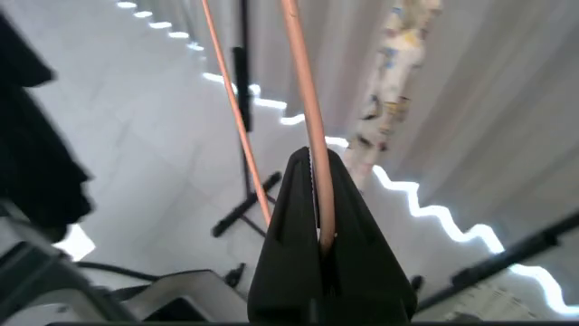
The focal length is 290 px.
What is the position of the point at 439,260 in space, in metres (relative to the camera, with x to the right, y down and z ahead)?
(0.628, 0.403, 1.206)

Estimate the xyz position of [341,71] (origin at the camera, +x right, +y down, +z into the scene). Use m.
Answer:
(0.217, -0.374, 1.190)

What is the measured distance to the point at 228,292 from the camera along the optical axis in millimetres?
867

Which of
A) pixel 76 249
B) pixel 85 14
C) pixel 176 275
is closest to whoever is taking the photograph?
pixel 176 275

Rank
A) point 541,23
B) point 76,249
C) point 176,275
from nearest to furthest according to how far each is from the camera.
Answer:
point 541,23 → point 176,275 → point 76,249

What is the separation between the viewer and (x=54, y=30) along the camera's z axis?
1899 millimetres

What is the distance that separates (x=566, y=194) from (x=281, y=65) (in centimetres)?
116.2

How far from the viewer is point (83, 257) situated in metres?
1.115

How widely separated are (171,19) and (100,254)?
1429 mm

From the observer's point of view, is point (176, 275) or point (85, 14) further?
point (85, 14)

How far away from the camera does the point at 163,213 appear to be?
1243mm

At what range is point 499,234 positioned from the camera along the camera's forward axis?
1.176 m

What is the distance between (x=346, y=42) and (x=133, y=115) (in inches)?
45.37

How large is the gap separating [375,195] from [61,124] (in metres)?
1.598

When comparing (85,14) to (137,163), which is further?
(85,14)

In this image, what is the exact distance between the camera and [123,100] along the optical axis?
62.67 inches

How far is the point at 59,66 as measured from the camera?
1703 mm

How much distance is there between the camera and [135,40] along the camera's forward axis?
6.197ft

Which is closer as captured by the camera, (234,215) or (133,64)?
(234,215)

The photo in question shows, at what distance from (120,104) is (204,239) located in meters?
0.932

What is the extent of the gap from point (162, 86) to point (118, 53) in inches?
17.49

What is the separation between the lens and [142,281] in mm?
1080

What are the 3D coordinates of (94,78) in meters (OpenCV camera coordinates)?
(-1.129, -0.497, 1.675)
